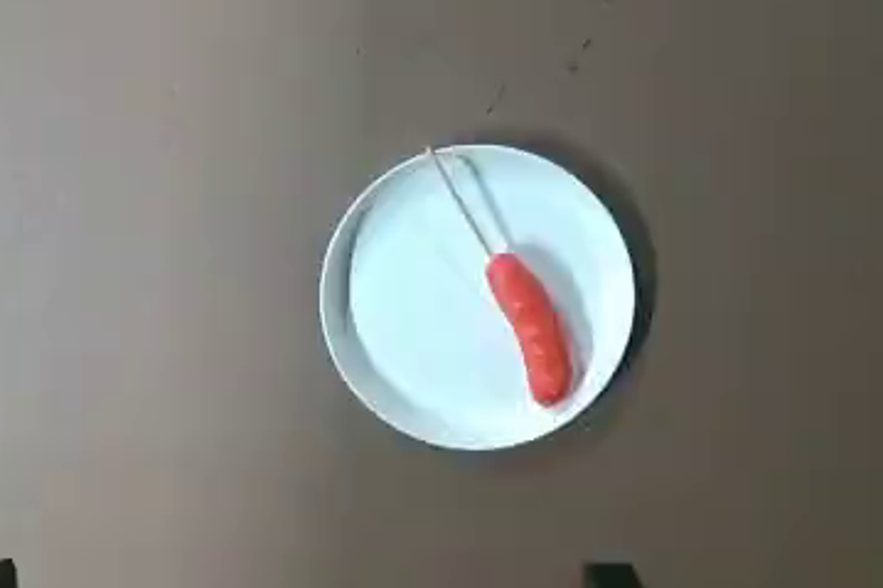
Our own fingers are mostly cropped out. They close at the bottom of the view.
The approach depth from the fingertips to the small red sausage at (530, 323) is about 39 cm.
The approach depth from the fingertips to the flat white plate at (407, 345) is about 42 cm.
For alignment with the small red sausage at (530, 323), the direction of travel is right.
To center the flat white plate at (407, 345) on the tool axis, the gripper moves 4 cm right and 6 cm down.
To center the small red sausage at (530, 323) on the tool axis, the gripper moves 10 cm right and 4 cm down.
